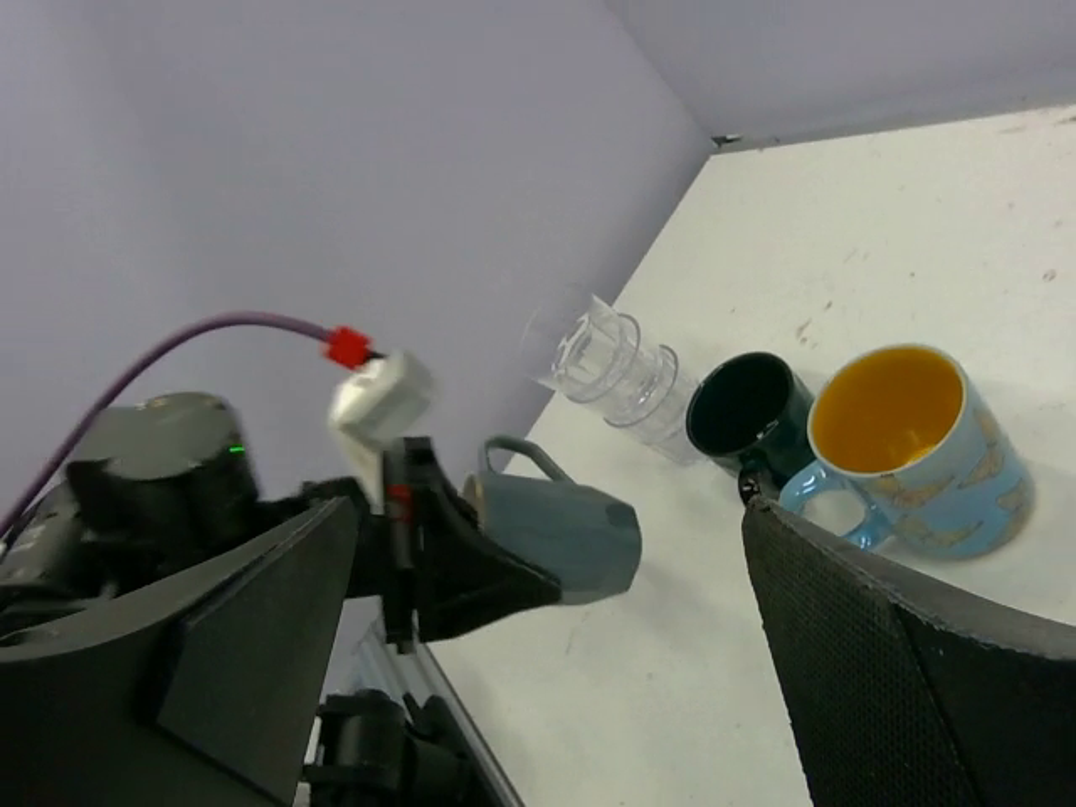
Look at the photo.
Query: Can you tell me if the light blue mug at (901, 429) is narrow enough for a gripper that opens to 230 mm? Return JSON.
Result: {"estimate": true}
Query: Which way must the light blue mug at (901, 429) move to reach the dark teal mug at (565, 528), left or right? Return JSON.
Result: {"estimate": "left"}
